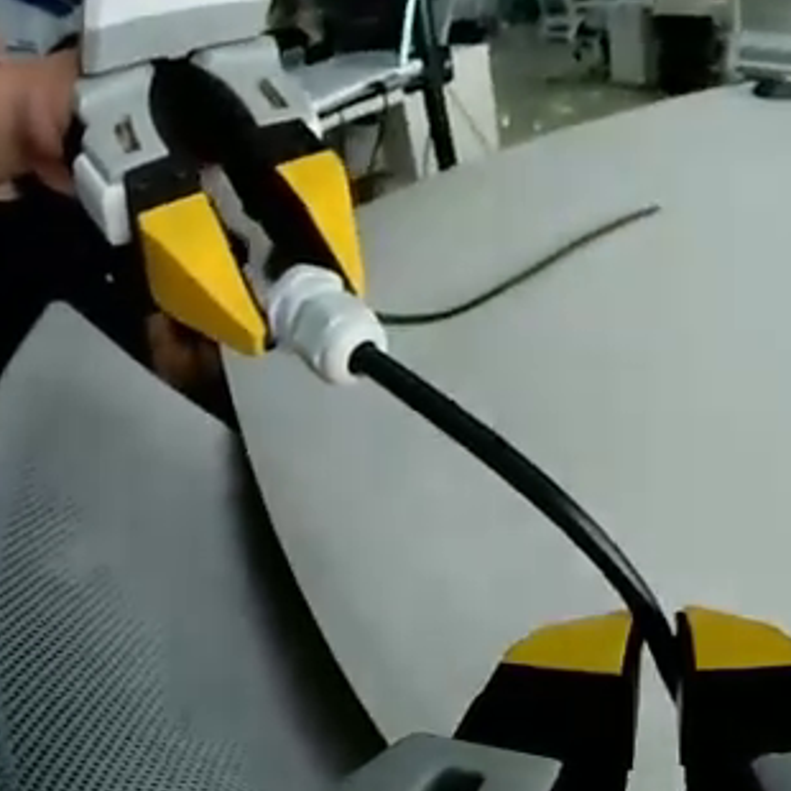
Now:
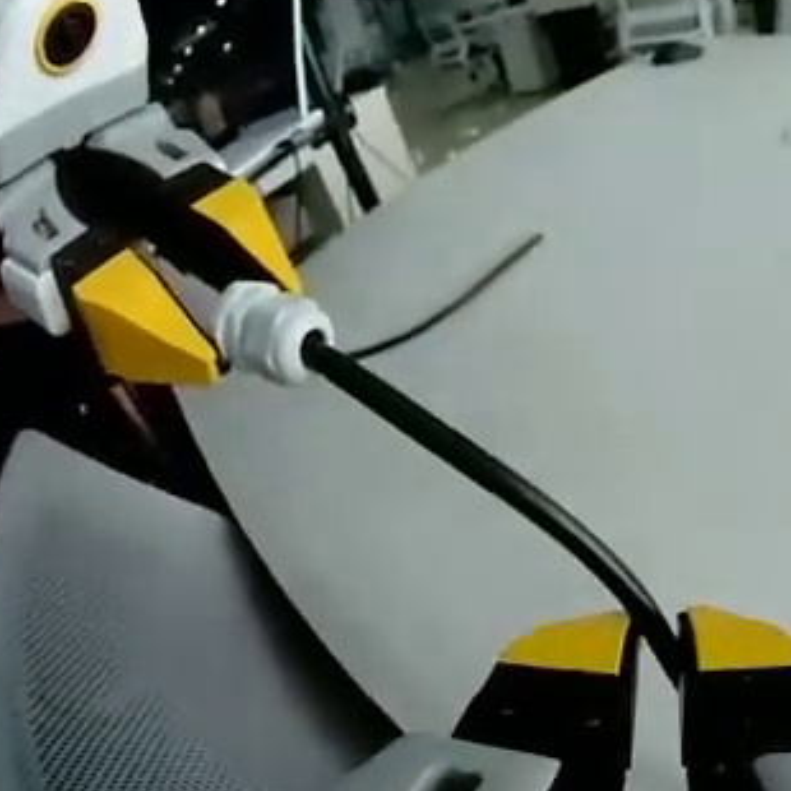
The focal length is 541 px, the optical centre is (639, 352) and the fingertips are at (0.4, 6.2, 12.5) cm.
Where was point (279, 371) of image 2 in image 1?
[324, 371]
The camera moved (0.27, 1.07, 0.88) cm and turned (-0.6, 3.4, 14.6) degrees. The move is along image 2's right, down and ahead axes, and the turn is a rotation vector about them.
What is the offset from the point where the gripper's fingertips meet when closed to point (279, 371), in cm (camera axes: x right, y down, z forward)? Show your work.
Same point in image 1: (324, 371)
Lens distortion: too large to triangulate
Estimated depth ≈ 9.4 cm
Right of the camera ≈ -7.5 cm
Down from the camera ≈ 0.4 cm
Offset = (right, down, depth) - fingertips = (-7.5, 0.4, 9.4) - (0.4, 6.2, 12.5) = (-7.9, -5.8, -3.1) cm
Between the fingers? no
